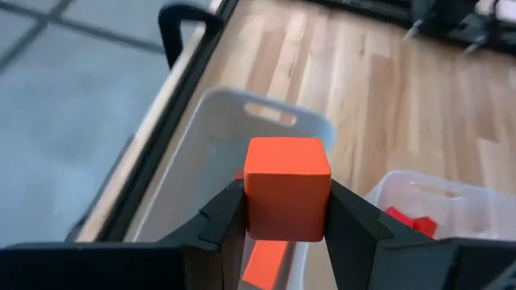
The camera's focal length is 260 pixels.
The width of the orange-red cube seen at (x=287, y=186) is 0.028 meters.
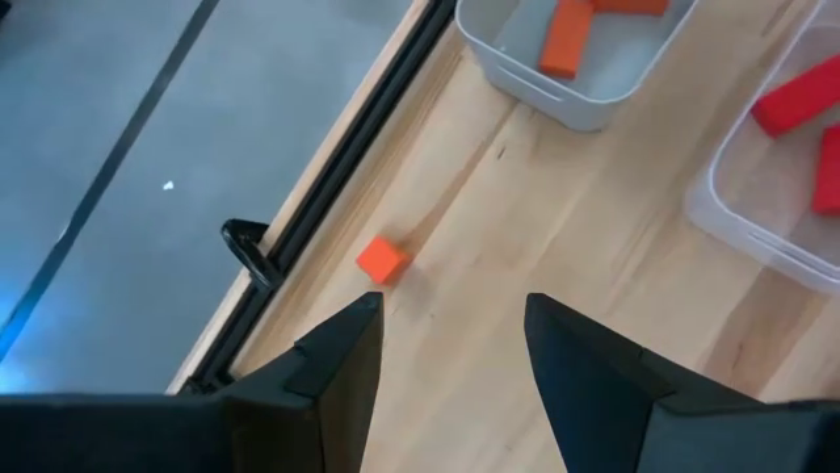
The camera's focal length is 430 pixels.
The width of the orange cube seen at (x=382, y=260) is 0.037 meters.
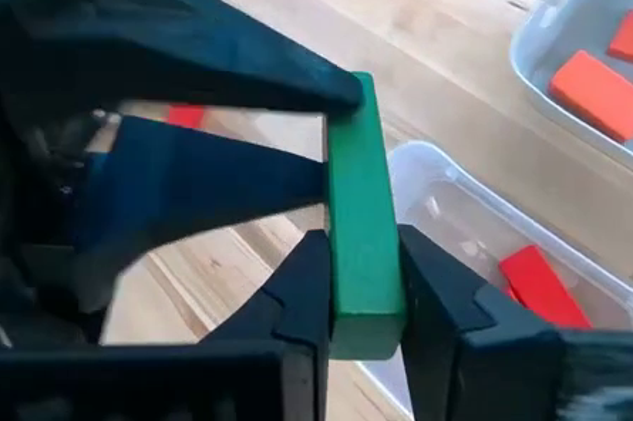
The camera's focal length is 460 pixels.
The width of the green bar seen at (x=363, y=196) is 0.014 meters.
